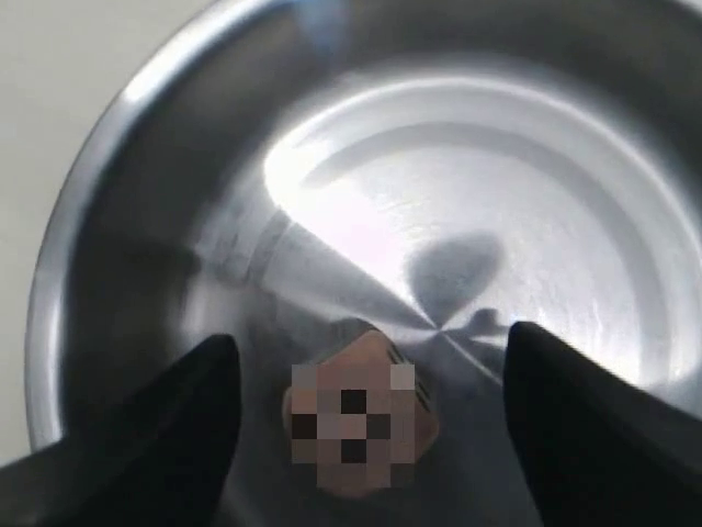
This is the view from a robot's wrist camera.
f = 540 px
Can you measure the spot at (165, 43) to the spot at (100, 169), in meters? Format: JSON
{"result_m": 0.031}

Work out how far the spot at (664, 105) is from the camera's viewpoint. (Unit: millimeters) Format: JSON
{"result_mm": 130}

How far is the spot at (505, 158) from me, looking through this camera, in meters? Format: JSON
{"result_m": 0.148}

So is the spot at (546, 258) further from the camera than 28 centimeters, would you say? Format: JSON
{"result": false}

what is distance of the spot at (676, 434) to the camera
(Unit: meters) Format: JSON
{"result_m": 0.071}

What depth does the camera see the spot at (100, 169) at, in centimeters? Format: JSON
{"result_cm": 11.8}

